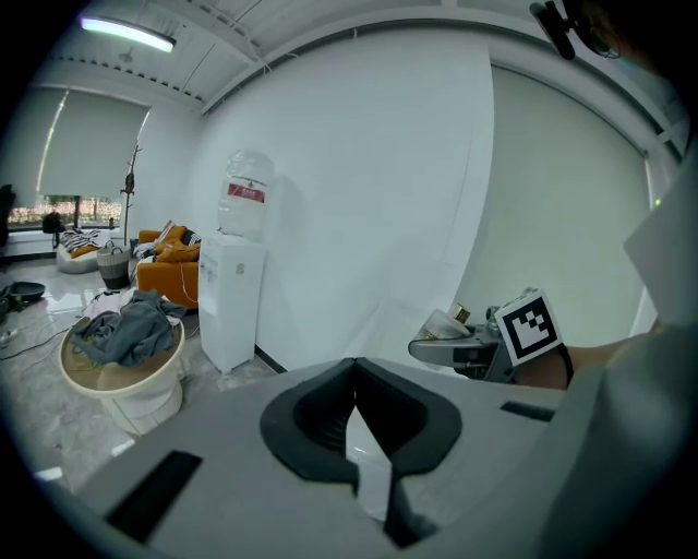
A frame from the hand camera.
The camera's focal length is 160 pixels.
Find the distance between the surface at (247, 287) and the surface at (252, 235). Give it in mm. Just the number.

304

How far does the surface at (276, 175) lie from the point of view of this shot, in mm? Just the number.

888

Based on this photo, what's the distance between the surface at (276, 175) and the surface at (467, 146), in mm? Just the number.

1032

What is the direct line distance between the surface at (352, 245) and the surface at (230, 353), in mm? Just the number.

1008

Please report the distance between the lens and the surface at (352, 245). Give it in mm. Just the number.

716

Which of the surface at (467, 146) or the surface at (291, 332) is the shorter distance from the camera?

surface at (467, 146)

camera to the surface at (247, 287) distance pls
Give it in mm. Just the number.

867

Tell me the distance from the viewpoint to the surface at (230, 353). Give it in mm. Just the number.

867

